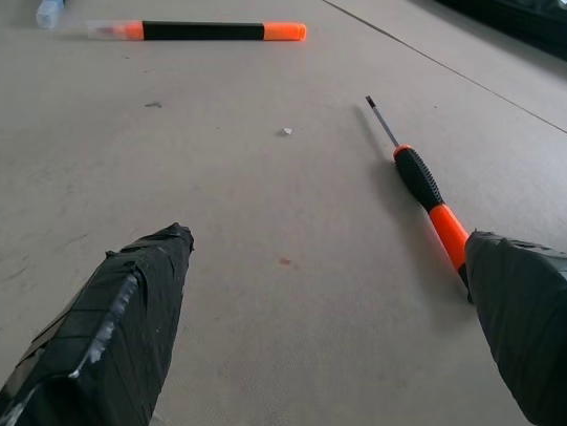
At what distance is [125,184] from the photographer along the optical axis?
0.584 ft

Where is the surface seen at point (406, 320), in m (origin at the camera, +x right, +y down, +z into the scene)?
(0.044, 0.039, 0.149)

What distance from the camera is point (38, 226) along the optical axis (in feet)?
0.517

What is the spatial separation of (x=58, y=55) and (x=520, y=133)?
0.282m

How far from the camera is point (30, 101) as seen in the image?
20.9cm

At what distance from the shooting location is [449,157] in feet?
0.728

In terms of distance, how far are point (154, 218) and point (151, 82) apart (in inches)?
4.14

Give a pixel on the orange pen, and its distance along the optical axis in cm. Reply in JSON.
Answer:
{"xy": [198, 29], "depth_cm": 27.1}

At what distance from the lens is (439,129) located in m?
0.240

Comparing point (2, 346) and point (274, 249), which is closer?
point (2, 346)

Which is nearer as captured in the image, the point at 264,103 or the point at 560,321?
the point at 560,321

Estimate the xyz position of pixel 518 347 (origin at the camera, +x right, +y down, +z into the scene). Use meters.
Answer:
(0.045, 0.026, 0.079)

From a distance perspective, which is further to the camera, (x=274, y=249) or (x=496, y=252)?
(x=274, y=249)

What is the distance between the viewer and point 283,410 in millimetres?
123

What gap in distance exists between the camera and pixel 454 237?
174mm

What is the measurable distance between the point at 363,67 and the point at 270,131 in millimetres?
103

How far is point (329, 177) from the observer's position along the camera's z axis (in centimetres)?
19.9

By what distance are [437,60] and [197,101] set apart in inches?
7.32
